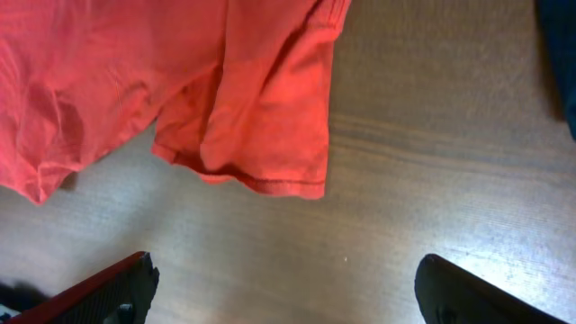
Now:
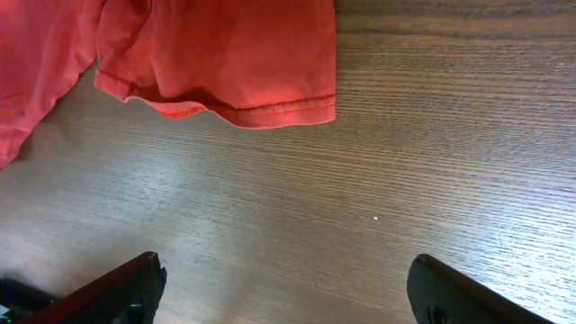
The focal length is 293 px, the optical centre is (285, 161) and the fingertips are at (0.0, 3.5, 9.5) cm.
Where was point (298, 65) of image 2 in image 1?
[303, 160]
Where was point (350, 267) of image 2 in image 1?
[326, 290]
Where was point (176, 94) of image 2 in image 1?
[217, 169]
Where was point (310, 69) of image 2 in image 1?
[311, 164]
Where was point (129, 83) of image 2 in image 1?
[175, 151]
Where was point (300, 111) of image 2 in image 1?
[301, 188]
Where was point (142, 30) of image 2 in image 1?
[193, 119]
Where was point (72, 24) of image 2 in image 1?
[135, 104]
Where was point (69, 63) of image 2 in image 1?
[125, 129]
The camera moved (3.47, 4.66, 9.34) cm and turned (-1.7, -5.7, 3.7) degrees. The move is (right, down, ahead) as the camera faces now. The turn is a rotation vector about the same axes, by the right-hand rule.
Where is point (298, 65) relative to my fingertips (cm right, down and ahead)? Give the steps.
In image 1: (303, 160)
Lens distortion: small
With the camera's turn undone = (303, 160) rotated by (1.7, 5.7, -3.7) degrees = (332, 149)
Parallax in y = 149 − 65 = 84 px
Pixels from centre = 149 − 161 = -12 px
Depth = (focal length × move down − pixels from centre × move ahead) ÷ parallax = (293 × 4.66 − (-12) × 9.34) ÷ 84 = (1365.38 − (-112.08)) ÷ 84 = 1477.46 ÷ 84 = 17.6 cm
Right of the camera = (x − centre x) × depth ÷ focal length = (298 − 285) × 17.6 ÷ 293 = 0.8 cm
Down from the camera = (y − centre y) × depth ÷ focal length = (65 − 161) × 17.6 ÷ 293 = -5.8 cm
Offset = (right, down, depth) − fingertips = (0.8, -5.8, 17.6) − (0.0, 3.5, 9.5) = (0.8, -9.3, 8.1) cm
If I closed now, would that point be between the fingertips? no
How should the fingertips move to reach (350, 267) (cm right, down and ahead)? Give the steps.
In image 1: (326, 290)
Lens distortion: small
With the camera's turn undone = (326, 290) rotated by (1.7, 5.7, -3.7) degrees = (364, 278)
Parallax in x = 364 − 350 = 14 px
Pixels from centre = 364 − 285 = 79 px
Depth = (focal length × move right − pixels from centre × move ahead) ÷ parallax = (293 × 3.47 − 79 × 9.34) ÷ 14 = (1016.71 − 737.86) ÷ 14 = 278.85 ÷ 14 = 19.9 cm
Right of the camera = (x − centre x) × depth ÷ focal length = (350 − 285) × 19.9 ÷ 293 = 4.4 cm
Down from the camera = (y − centre y) × depth ÷ focal length = (267 − 161) × 19.9 ÷ 293 = 7.2 cm
Offset = (right, down, depth) − fingertips = (4.4, 7.2, 19.9) − (0.0, 3.5, 9.5) = (4.4, 3.7, 10.4) cm
If I closed now, would that point be between the fingertips? no
